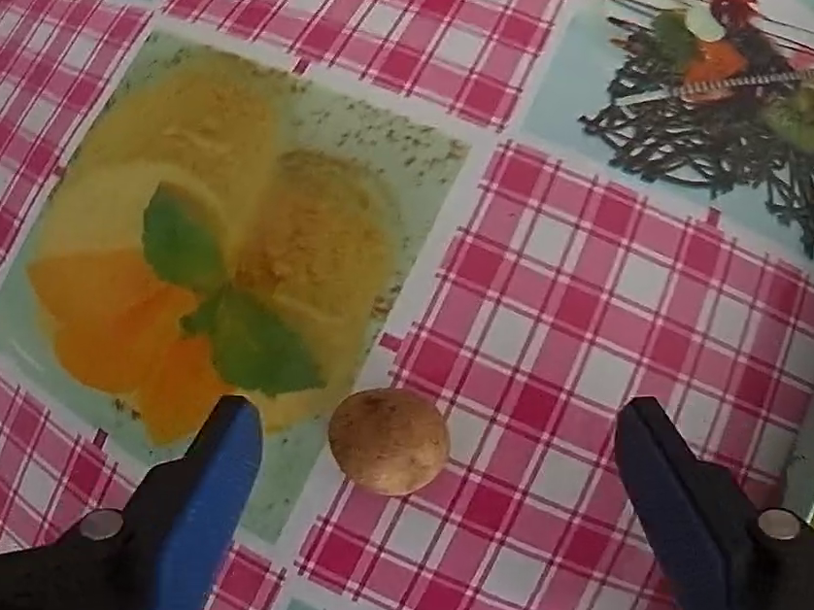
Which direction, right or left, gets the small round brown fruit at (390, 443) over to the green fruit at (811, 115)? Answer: Right
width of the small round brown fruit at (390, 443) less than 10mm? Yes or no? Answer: No
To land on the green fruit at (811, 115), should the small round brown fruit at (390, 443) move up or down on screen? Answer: Up
